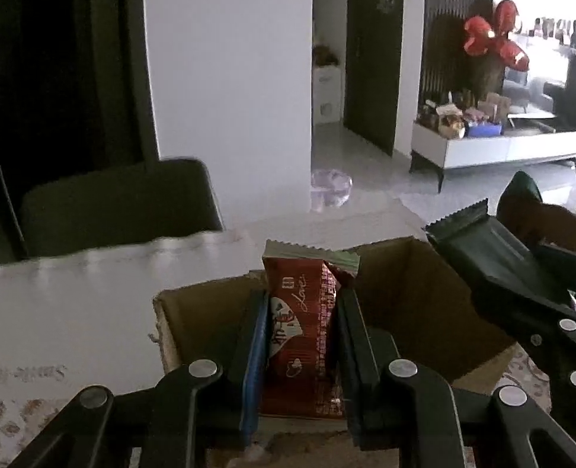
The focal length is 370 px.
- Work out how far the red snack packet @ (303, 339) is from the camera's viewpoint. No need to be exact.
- 11 centimetres
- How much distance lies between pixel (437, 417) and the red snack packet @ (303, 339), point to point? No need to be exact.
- 5 centimetres
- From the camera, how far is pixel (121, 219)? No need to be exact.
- 58 centimetres
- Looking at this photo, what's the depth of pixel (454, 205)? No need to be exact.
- 213 centimetres
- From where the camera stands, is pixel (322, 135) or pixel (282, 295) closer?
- pixel (282, 295)
